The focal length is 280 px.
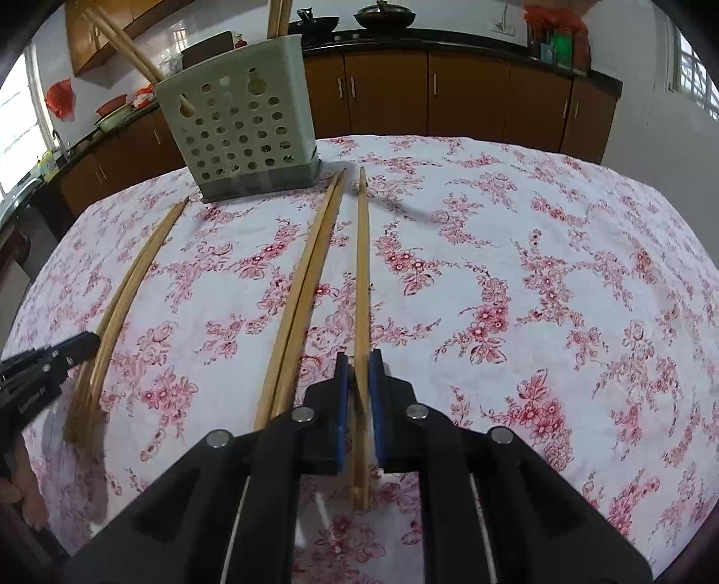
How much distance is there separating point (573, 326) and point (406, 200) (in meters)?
0.156

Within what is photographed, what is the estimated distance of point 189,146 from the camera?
7.66 inches

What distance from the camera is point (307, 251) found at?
17.7 cm

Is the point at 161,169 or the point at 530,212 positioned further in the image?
the point at 161,169

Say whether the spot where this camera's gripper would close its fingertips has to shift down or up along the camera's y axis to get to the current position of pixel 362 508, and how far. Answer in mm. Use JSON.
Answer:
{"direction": "down", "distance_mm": 50}

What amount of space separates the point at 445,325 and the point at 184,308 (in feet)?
0.541

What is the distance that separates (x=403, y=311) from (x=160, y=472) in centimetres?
16.3

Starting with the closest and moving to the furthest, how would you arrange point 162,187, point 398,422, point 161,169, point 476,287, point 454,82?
point 398,422 < point 476,287 < point 162,187 < point 454,82 < point 161,169

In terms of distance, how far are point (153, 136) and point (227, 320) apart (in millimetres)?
1763

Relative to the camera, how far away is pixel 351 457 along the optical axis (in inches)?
3.86

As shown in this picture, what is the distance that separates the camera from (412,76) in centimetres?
93.9

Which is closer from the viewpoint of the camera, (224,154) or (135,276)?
(135,276)

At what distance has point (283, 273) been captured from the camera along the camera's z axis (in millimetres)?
172

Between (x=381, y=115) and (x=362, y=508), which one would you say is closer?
(x=362, y=508)

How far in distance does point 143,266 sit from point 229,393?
0.160 metres

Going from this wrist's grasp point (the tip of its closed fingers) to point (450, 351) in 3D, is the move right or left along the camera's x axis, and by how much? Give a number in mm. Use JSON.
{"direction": "right", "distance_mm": 45}

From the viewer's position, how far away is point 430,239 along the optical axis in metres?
0.181

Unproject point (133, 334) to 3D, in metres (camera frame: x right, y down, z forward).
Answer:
(-0.163, 0.030, 0.150)

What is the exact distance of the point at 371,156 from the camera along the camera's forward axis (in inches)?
10.58

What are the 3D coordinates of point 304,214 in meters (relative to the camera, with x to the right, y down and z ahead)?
(-0.042, -0.063, 0.211)

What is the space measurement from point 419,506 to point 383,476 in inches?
0.82

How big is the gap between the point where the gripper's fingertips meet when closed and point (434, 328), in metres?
0.044

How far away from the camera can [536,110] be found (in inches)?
36.97

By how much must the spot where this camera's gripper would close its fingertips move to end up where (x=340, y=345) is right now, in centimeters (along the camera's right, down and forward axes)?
(-1.0, -1.0, 0.8)

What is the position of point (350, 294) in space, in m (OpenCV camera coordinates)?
(-0.004, 0.001, 0.156)

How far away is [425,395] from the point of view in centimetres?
11.7

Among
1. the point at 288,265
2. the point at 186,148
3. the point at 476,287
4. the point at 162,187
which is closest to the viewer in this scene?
the point at 476,287
